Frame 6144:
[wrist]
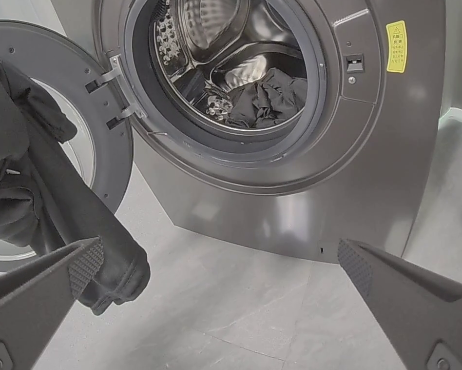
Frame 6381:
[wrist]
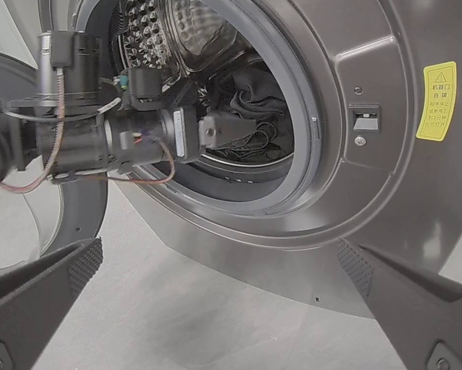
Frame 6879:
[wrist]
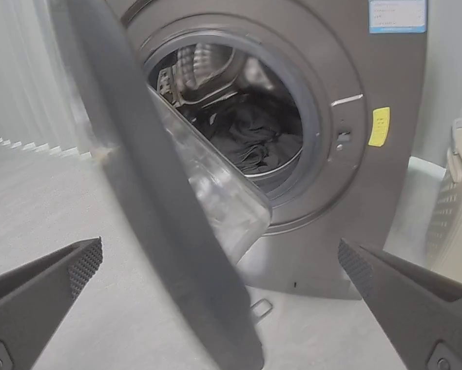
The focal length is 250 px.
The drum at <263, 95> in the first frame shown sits 496 mm from the camera.
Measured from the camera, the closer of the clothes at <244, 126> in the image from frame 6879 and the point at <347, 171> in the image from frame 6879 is the point at <347, 171> in the image from frame 6879.
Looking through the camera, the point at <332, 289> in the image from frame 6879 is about 570 mm away.
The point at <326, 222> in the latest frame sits 438 mm from the camera.
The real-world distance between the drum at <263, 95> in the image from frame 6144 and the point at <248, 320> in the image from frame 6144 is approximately 480 mm.
